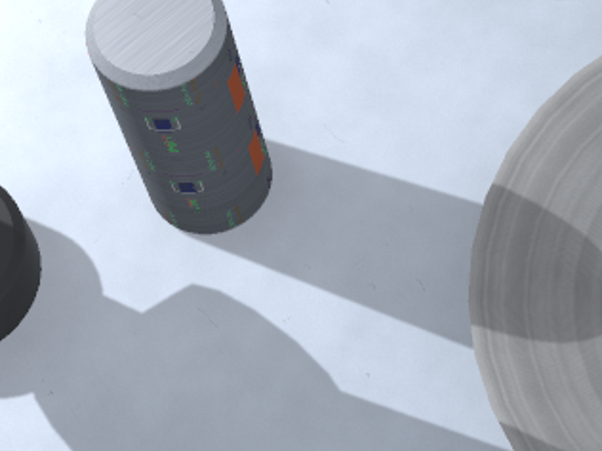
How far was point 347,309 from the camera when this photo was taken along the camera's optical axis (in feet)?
2.82

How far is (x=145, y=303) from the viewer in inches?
34.30

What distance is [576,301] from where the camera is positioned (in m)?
0.84

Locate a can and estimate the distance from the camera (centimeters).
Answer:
(181, 98), 77.2 centimeters

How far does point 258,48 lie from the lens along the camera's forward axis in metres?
0.92

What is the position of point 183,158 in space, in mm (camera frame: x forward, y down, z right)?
(814, -26, -45)

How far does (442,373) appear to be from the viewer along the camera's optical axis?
2.762ft

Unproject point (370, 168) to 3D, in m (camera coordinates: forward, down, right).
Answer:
(0.885, -0.024, 0.029)

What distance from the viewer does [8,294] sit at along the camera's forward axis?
84.8 cm

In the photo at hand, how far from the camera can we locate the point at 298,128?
89.8cm

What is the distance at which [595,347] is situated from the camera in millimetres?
832
